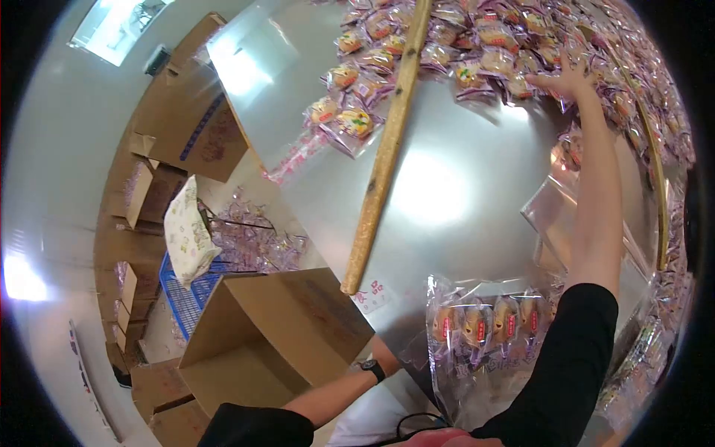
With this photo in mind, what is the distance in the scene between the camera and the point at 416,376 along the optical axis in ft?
1.007

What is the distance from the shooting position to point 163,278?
1.039 metres

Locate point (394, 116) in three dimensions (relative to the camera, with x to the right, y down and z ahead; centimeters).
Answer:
(6.4, -16.0, 32.0)

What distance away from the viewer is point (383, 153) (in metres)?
0.324

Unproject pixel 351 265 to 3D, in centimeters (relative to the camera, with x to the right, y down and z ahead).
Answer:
(-0.2, 6.6, 33.8)

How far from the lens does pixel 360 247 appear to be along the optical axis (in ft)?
1.100

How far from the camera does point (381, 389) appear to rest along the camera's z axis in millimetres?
387

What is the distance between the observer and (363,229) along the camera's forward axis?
1.092 ft

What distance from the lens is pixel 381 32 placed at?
386 millimetres

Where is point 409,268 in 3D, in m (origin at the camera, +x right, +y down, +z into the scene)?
(0.258, 0.215, 1.002)

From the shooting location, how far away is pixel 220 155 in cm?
119.0

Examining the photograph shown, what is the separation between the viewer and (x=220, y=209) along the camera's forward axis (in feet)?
4.377

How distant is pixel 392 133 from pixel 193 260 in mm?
828
